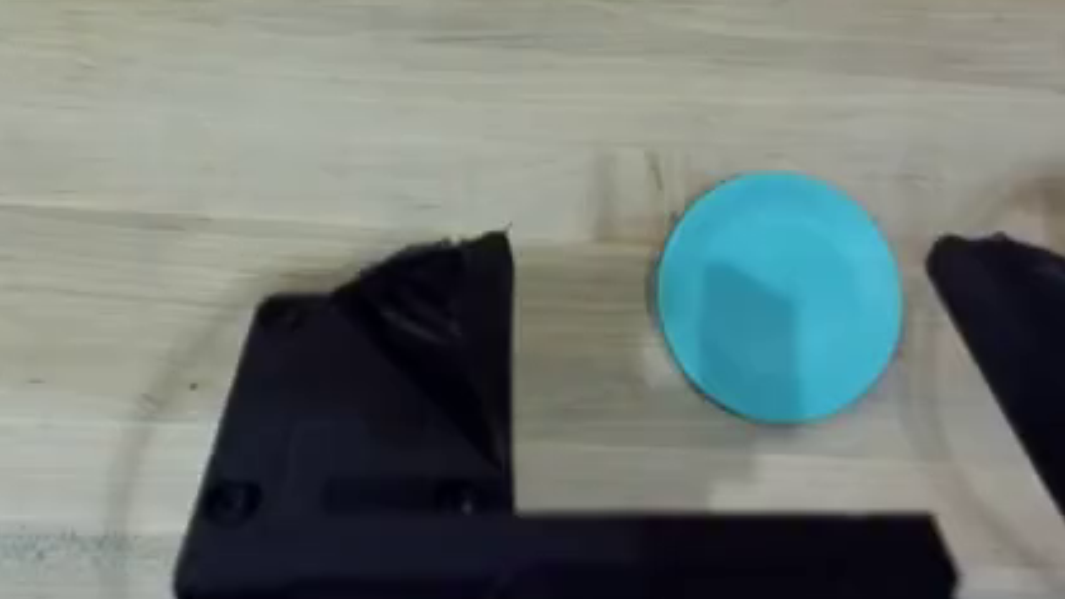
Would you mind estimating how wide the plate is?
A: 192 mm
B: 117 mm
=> B: 117 mm
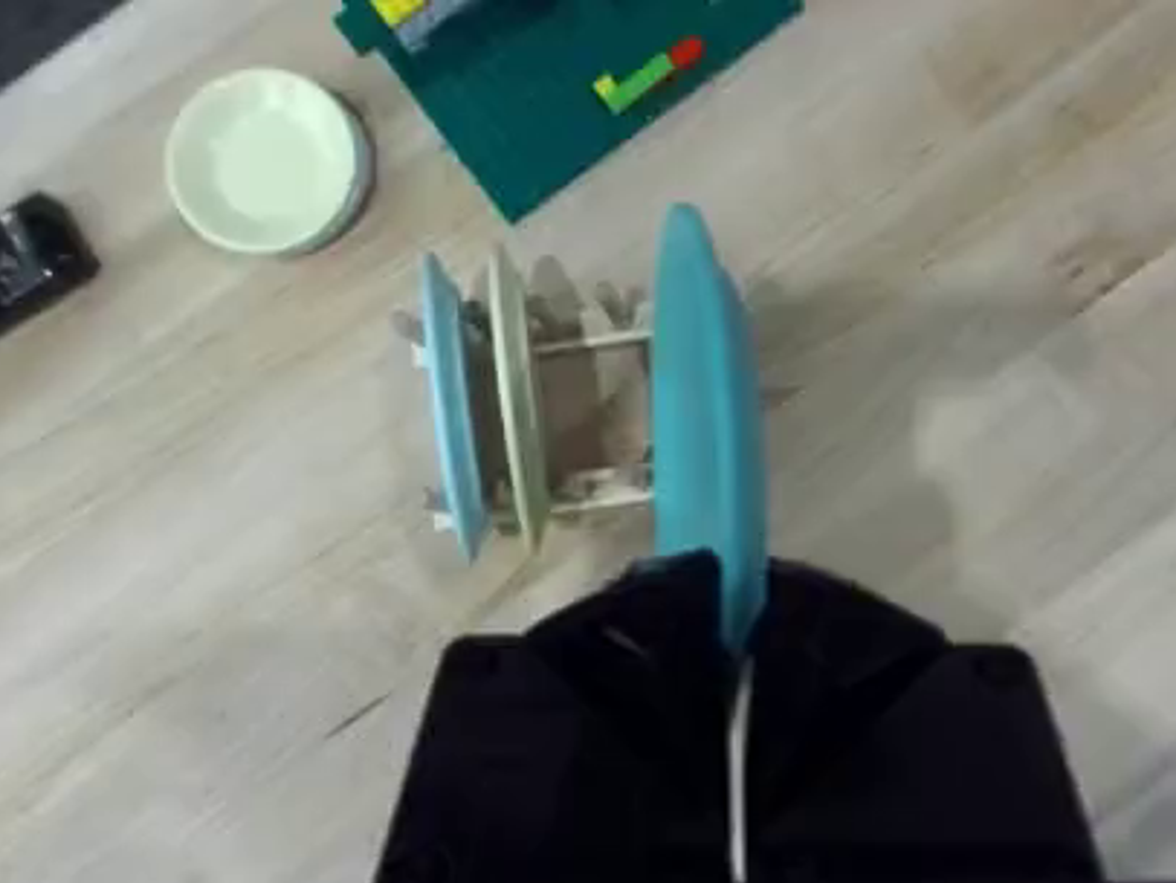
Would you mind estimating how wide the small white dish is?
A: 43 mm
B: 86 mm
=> B: 86 mm
